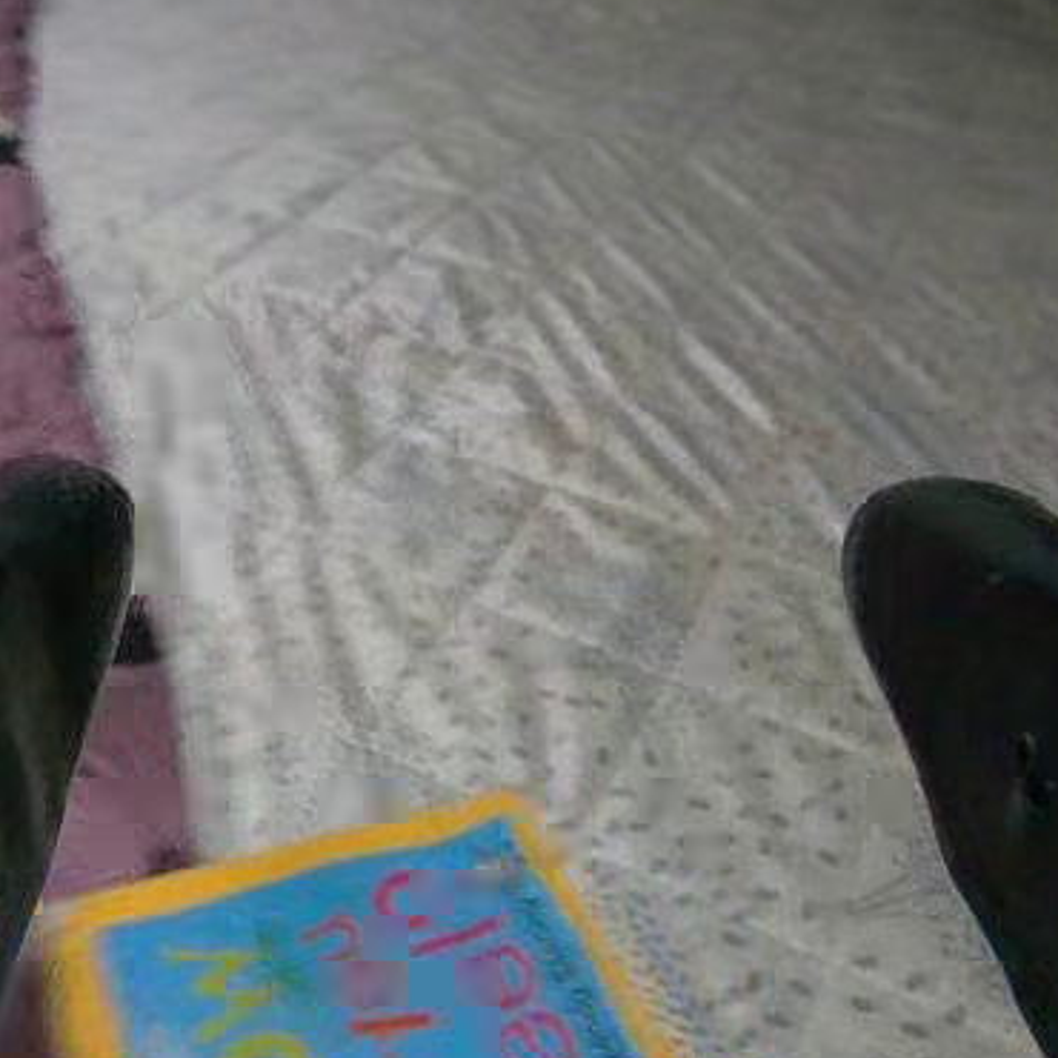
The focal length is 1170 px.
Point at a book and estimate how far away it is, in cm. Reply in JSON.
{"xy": [404, 979], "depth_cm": 38.7}
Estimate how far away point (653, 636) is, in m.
0.53
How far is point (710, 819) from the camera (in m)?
0.46
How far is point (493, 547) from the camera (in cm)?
57.3
